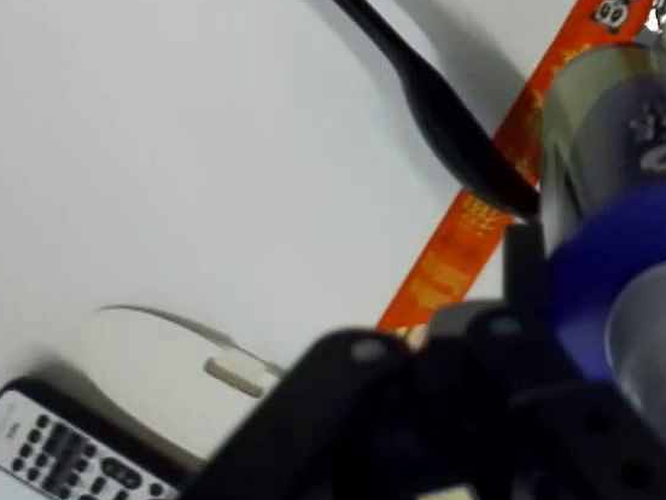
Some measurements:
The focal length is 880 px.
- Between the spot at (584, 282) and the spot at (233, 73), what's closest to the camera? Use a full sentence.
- Comparing the spot at (584, 282) with the spot at (233, 73), the nearer to the camera is the spot at (584, 282).
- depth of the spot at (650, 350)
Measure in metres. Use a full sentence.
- The spot at (650, 350) lies at roughly 0.134 m from the camera.
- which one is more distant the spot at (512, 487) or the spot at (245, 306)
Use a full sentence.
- Checking the spot at (512, 487) against the spot at (245, 306), the farther from the camera turns out to be the spot at (245, 306).
